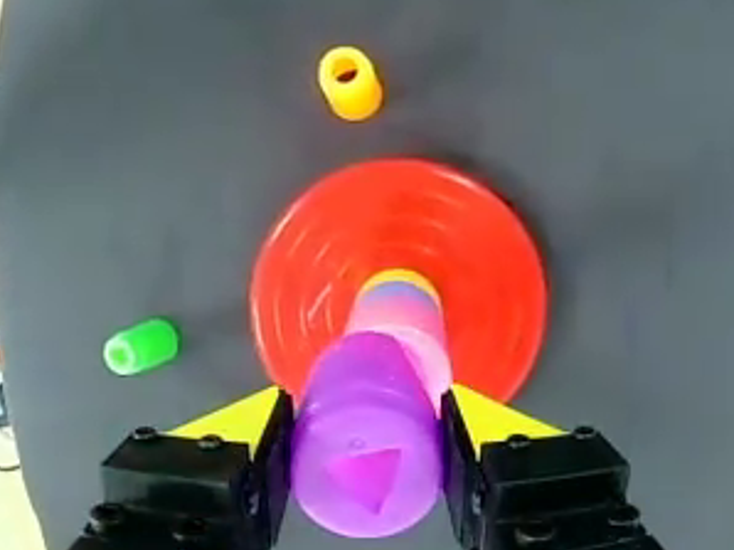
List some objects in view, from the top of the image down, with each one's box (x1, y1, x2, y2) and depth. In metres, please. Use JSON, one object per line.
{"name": "red plate", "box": [251, 158, 547, 402], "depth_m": 0.283}
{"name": "green cup", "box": [103, 318, 180, 375], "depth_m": 0.278}

